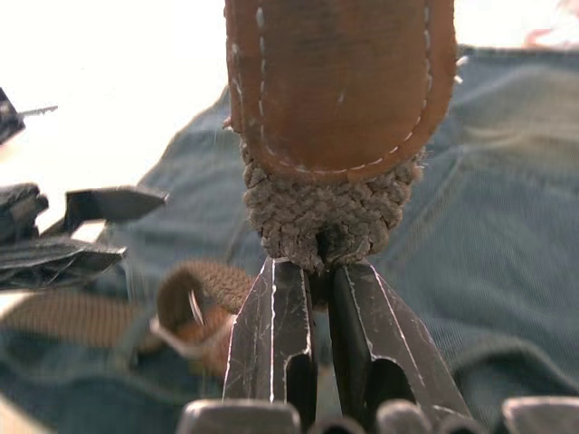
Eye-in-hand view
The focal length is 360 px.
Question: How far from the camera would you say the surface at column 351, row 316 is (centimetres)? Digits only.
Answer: 6.6

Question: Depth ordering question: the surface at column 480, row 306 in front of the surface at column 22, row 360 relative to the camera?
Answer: yes

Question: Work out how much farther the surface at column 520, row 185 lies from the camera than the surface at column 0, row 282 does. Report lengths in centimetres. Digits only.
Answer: 7.8

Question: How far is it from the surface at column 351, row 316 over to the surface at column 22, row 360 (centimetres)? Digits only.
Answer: 24.6

